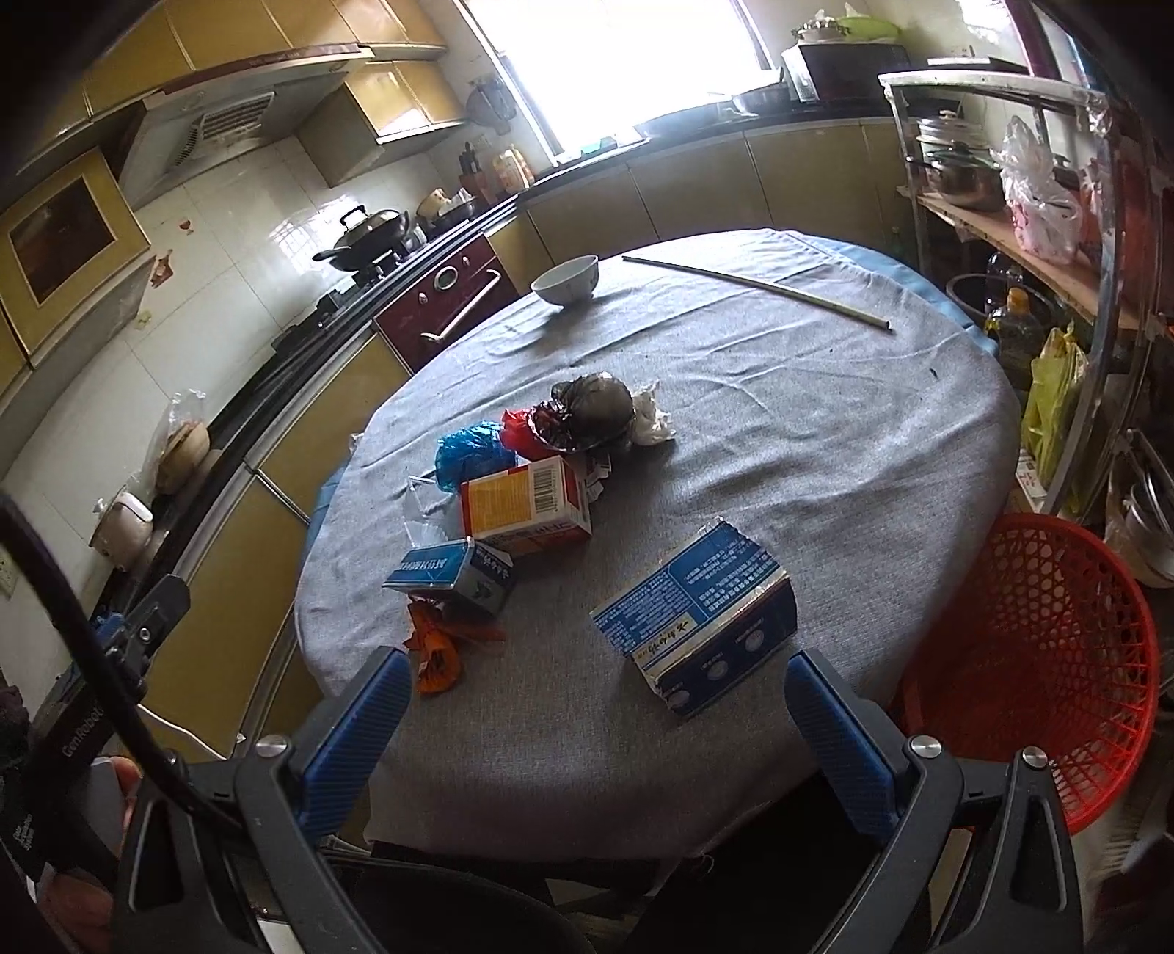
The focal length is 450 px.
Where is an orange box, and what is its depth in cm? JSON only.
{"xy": [525, 500], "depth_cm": 30.7}
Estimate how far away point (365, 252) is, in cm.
108.4
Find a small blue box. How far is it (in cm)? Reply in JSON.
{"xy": [452, 573], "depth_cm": 28.7}
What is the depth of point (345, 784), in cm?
6.9
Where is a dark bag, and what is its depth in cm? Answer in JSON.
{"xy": [595, 408], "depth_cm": 31.3}
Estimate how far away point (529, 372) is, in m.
0.563
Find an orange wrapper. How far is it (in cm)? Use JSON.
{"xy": [437, 650], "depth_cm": 28.5}
